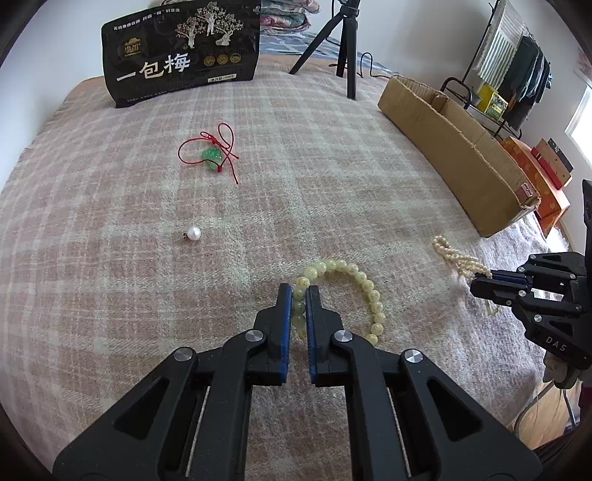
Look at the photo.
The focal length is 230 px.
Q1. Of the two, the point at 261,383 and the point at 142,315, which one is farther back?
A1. the point at 142,315

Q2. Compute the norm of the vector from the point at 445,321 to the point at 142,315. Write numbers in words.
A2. eight inches

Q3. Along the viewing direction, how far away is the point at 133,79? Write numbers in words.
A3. eight inches

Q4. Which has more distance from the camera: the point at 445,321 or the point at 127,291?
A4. the point at 445,321

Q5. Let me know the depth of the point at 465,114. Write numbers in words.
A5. eleven inches

